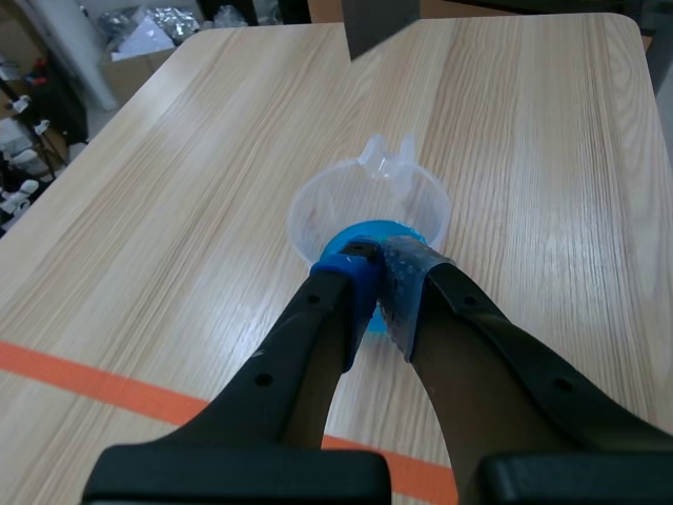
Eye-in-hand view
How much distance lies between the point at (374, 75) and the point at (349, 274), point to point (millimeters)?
446 millimeters
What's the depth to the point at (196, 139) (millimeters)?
467 millimeters
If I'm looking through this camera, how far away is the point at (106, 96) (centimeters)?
212.3 centimeters
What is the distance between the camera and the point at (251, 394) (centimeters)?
6.5 centimeters
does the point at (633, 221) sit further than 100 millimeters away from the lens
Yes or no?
Yes
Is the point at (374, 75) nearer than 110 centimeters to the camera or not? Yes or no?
Yes
